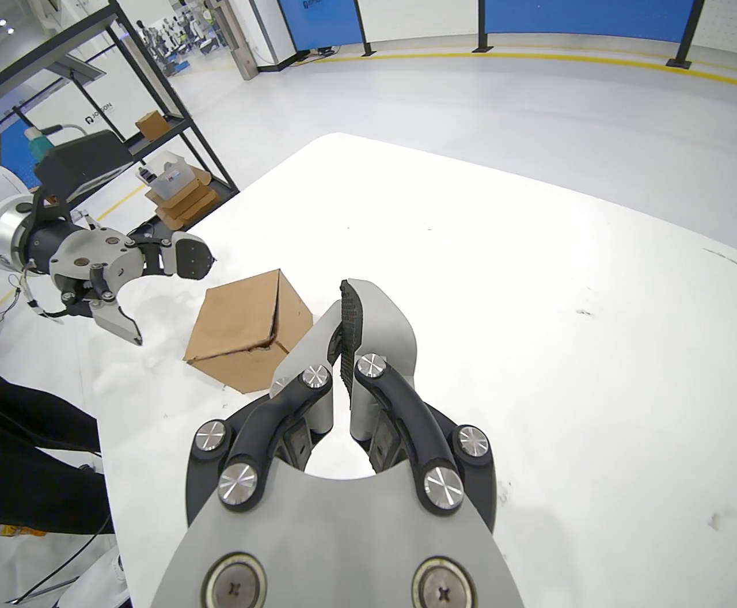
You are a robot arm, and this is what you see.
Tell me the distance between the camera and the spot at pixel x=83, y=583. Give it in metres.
around 0.50 meters
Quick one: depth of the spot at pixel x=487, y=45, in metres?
around 2.14 meters
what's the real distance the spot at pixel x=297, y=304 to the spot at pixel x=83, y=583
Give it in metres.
around 0.78 meters
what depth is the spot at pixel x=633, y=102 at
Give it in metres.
around 1.31 meters
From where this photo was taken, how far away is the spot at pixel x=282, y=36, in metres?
around 3.36 meters
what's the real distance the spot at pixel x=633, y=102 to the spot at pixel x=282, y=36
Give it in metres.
around 3.90 meters
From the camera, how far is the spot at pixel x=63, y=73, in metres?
around 1.64 meters
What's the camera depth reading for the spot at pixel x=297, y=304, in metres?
around 0.28 meters
